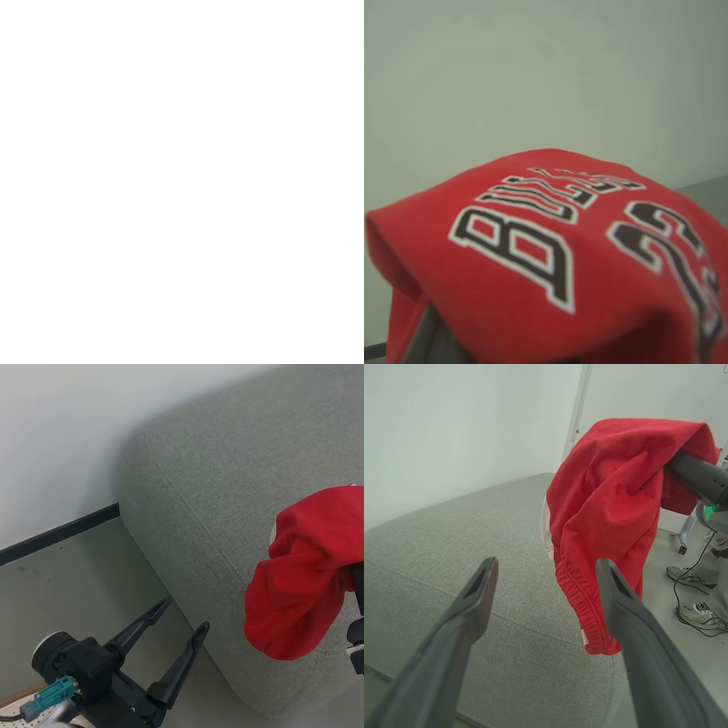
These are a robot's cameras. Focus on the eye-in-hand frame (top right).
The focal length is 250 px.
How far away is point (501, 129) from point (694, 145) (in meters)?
0.47

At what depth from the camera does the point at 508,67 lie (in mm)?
538

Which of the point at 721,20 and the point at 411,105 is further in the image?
the point at 721,20

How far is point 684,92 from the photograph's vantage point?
62.4 centimetres

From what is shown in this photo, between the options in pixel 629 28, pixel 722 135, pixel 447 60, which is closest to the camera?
pixel 447 60

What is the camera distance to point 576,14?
0.54m

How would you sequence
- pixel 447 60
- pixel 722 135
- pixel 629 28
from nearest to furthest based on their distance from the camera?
pixel 447 60 → pixel 629 28 → pixel 722 135

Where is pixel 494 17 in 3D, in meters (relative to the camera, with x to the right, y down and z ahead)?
(-0.104, -0.329, 0.506)

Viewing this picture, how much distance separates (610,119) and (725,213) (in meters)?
0.29

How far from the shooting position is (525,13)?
1.695 ft

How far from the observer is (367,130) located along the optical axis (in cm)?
50.1

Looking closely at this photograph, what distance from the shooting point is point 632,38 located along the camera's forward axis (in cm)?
57.3

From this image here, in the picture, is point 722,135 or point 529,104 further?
point 722,135

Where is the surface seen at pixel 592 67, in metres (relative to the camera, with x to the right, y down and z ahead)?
(0.098, -0.246, 0.573)

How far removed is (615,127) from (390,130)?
516mm

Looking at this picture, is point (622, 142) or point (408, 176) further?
point (622, 142)

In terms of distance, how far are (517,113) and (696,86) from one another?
0.41 metres

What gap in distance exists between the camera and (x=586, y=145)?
62.2 cm

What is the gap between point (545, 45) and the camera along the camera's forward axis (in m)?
0.54

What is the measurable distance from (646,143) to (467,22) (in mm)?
481

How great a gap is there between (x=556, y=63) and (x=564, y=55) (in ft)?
0.07

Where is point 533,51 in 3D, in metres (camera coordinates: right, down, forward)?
(-0.027, -0.273, 0.540)

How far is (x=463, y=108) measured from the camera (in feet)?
1.77
